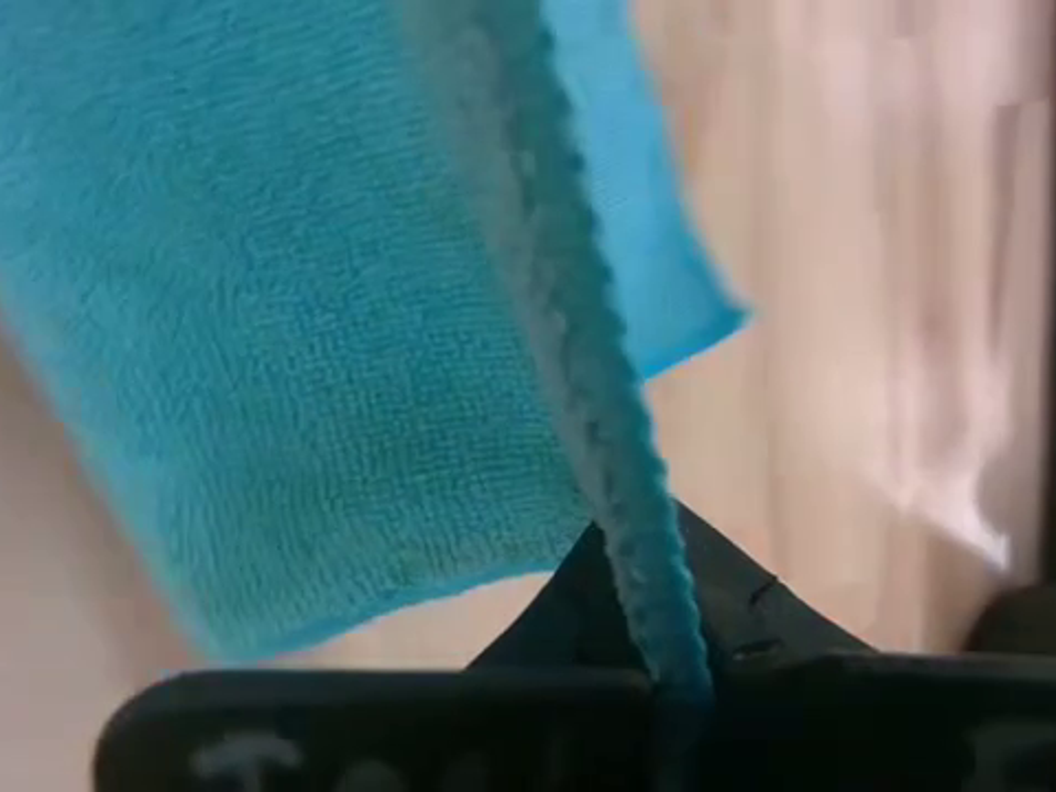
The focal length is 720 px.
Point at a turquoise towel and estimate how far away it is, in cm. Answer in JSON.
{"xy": [201, 163], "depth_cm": 12.9}
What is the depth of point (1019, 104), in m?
0.27
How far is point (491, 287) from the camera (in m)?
0.14
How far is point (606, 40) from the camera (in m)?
0.17
